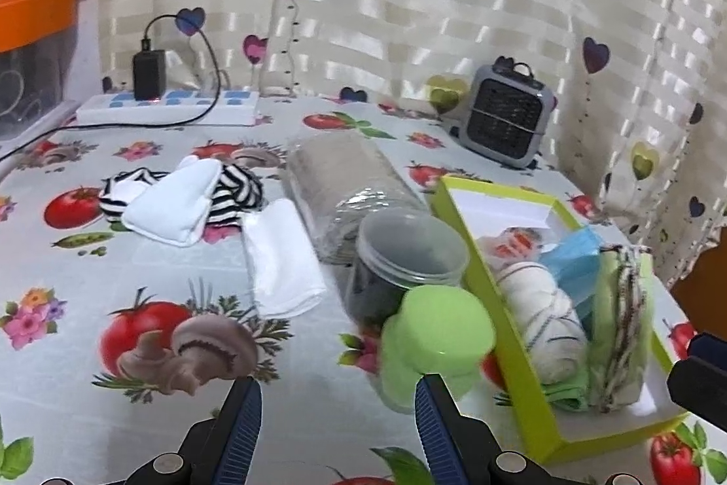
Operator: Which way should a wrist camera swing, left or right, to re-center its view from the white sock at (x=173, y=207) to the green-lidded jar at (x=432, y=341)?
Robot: Right
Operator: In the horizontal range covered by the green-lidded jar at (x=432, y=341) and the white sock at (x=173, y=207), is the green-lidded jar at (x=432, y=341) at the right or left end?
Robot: Right
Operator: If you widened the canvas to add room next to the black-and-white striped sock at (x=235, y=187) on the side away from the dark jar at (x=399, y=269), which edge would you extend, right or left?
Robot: Left
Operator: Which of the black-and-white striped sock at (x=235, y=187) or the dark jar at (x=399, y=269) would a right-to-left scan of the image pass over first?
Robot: The dark jar
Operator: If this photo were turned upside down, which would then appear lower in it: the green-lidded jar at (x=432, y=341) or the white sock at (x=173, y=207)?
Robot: The white sock
